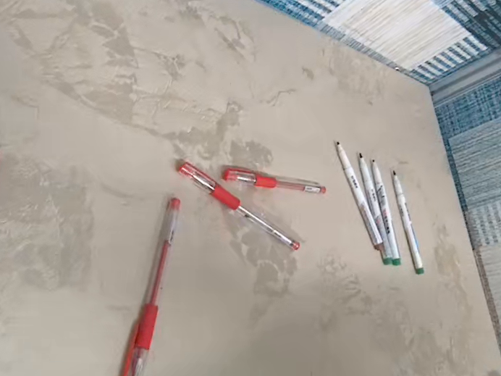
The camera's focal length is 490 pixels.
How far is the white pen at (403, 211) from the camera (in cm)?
63.8
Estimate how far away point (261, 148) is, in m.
0.50
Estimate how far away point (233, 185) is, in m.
0.45
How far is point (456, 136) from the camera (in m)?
0.88
